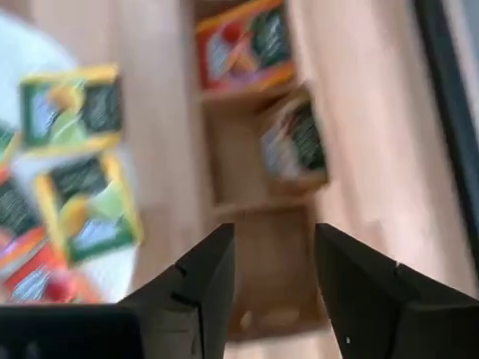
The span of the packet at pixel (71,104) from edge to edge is 8cm.
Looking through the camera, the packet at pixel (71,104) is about 26cm away.
